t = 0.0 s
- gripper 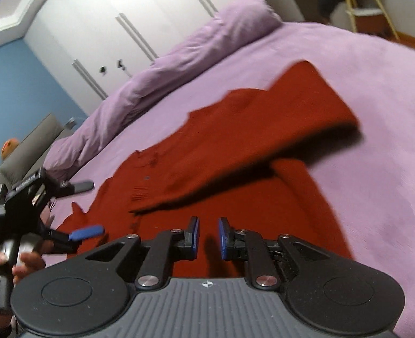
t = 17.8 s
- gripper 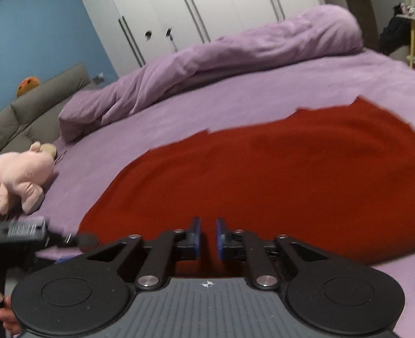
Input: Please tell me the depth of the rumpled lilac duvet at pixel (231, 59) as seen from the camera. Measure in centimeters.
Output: 64.1
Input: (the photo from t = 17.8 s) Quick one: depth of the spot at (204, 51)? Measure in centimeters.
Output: 66.4
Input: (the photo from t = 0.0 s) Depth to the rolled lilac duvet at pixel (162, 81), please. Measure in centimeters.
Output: 76.0
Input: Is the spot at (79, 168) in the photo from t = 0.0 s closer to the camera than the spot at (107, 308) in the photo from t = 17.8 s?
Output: No.
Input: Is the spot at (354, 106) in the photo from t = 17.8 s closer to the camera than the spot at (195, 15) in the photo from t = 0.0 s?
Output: Yes.
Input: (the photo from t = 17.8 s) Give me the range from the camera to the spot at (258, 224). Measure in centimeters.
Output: 15.4
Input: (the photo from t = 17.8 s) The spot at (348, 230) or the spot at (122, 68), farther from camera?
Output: spot at (122, 68)
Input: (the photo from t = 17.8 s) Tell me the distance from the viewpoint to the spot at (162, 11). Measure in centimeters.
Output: 157.7
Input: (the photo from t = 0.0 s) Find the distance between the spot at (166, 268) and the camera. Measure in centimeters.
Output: 6.3
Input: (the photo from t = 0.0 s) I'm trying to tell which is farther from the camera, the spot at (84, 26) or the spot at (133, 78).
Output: spot at (84, 26)
